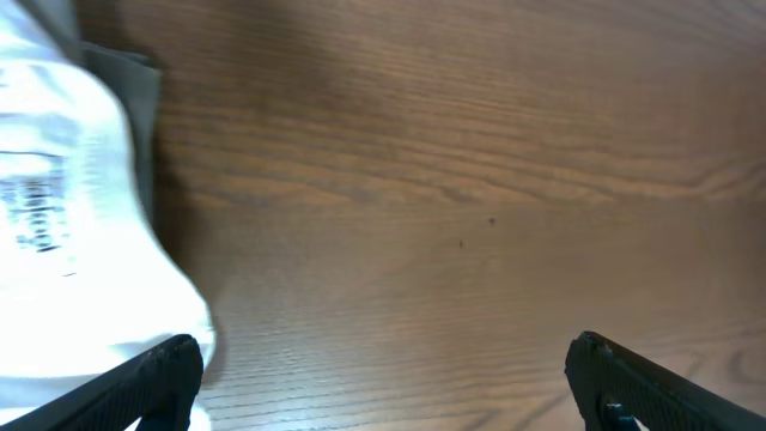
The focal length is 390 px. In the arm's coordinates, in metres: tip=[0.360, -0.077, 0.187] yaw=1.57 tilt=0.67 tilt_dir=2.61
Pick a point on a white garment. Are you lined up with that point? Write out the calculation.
White garment: pixel (99, 298)
Going straight down, the gripper lands at: (279, 290)
Error right in the image ≈ -0.086 m
Error up in the image ≈ 0.005 m, ignoring height (the point only appears below the landing spot because of the viewpoint)
Image right, in the arm's axes = (cos(yaw), sin(yaw)) = (cos(1.57), sin(1.57)) = (0.001, 1.000)
Image up, in the arm's axes = (-sin(yaw), cos(yaw)) = (-1.000, 0.001)
Move = error right * image right + error up * image up = -0.086 * (0.001, 1.000) + 0.005 * (-1.000, 0.001) = (-0.005, -0.086) m
Target = tip + move = (0.360, -0.077) + (-0.005, -0.086) = (0.355, -0.163) m
Distance to move = sqrt((-0.005)^2 + (-0.086)^2) = 0.086 m
Lined up (within 0.02 m)? 0.086 >= 0.02, so no
